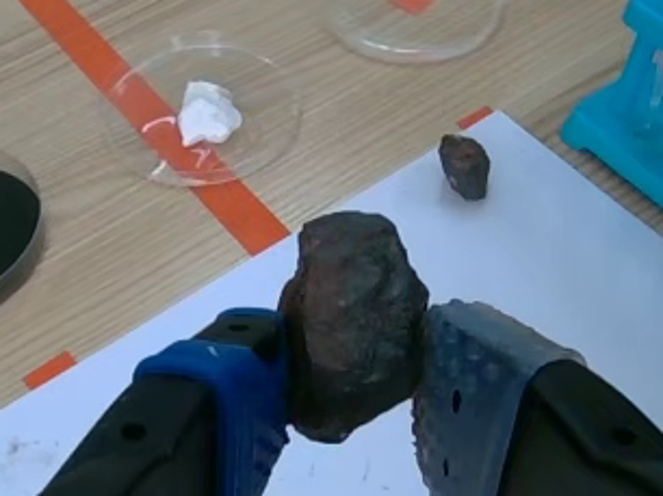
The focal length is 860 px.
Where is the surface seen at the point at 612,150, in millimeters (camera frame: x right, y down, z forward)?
(115, -39, 365)

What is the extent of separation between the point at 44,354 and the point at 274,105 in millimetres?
156

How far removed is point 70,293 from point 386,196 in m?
0.135

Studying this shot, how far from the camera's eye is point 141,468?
0.091 m

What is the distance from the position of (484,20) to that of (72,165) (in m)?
0.210

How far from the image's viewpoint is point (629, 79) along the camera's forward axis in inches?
13.99

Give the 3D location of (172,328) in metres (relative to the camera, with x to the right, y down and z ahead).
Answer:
(-0.061, 0.031, 0.321)

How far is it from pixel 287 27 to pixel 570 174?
157mm

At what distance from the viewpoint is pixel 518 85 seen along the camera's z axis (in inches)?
16.02

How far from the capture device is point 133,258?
1.119 ft

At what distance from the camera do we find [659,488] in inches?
3.48

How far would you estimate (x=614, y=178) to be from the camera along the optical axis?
0.372 m

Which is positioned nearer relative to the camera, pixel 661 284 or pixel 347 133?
pixel 661 284

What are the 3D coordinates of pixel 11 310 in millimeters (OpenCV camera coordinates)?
(-125, 24, 324)

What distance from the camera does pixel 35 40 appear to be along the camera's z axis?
424 millimetres

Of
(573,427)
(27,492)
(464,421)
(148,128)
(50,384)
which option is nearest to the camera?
(573,427)

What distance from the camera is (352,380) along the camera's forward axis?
0.422 feet

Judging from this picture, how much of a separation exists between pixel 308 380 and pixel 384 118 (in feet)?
0.898

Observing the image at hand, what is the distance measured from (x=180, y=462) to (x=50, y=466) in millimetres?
207

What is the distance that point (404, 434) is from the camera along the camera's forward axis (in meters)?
0.295

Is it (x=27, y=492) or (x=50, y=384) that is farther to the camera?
(x=50, y=384)

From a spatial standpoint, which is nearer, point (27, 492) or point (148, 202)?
point (27, 492)

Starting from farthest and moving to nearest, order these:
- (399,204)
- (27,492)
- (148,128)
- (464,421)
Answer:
(148,128) > (399,204) > (27,492) > (464,421)
